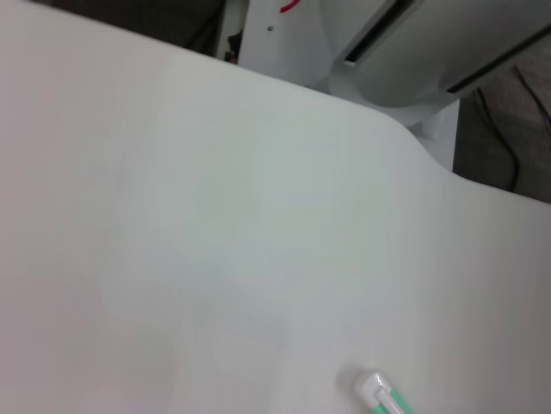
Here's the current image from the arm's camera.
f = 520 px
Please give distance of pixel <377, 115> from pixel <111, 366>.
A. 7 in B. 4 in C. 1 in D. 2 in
A
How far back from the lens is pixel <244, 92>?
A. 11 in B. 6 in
A
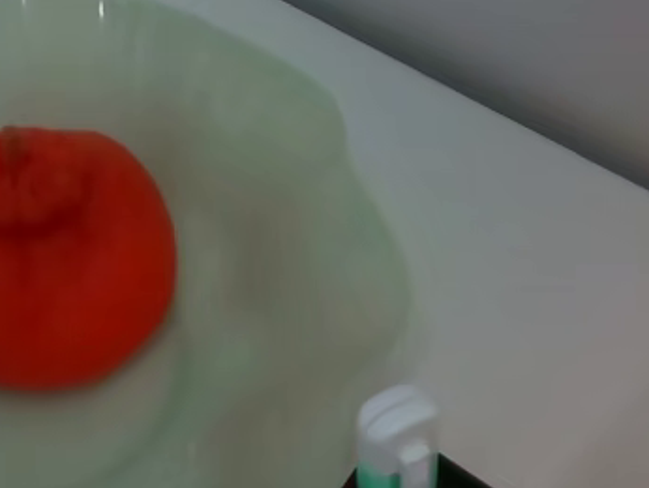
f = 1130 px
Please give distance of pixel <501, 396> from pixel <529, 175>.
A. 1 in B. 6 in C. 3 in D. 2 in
C
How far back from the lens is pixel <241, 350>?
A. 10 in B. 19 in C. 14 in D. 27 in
C
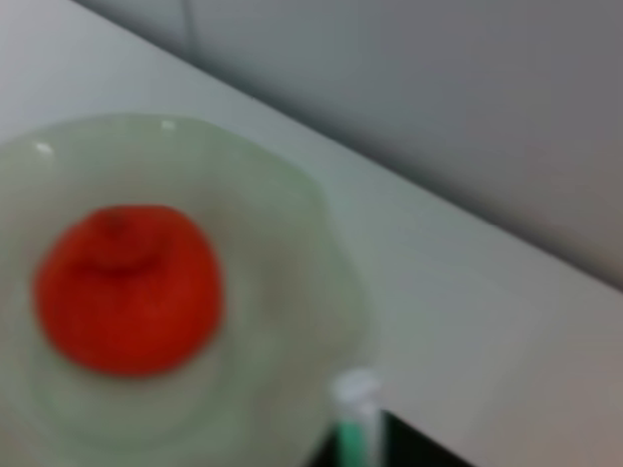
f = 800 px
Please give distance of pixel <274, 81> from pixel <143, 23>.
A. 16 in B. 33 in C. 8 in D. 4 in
D
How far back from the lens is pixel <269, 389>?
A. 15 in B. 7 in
A
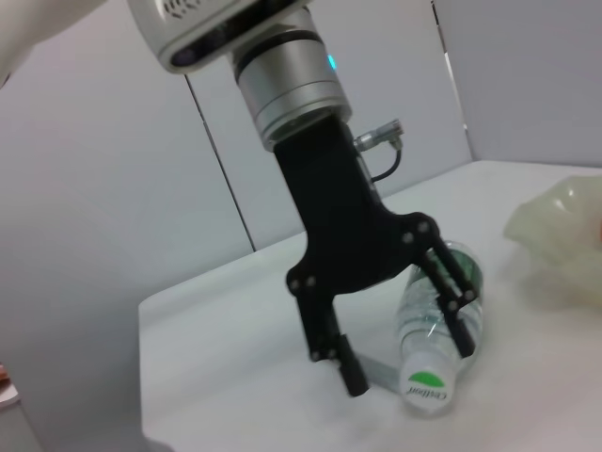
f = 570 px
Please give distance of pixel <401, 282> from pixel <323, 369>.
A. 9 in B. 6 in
B
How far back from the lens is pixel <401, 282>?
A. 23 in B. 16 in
A
